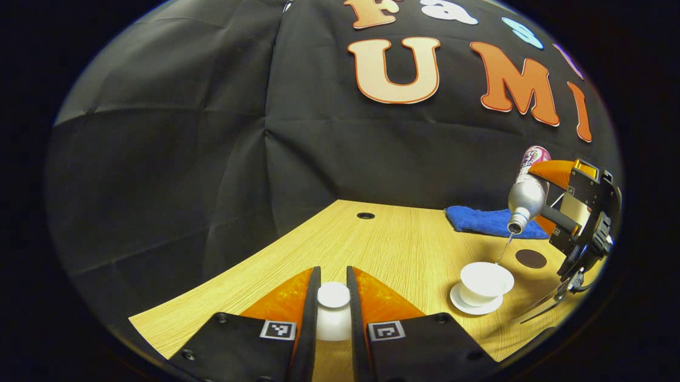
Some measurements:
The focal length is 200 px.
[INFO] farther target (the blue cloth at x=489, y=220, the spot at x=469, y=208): the spot at x=469, y=208
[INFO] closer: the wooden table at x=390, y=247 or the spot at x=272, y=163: the wooden table at x=390, y=247
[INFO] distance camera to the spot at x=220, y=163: 482 millimeters
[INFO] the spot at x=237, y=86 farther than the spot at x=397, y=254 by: 111 millimeters
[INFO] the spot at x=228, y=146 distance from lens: 503 millimeters
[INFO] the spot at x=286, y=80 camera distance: 609 millimeters
